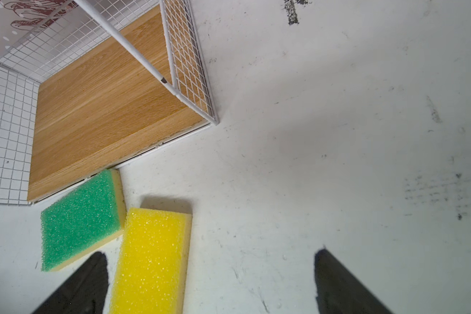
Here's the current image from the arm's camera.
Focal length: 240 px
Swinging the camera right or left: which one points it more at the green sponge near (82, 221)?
left

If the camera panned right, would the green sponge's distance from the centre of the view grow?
yes

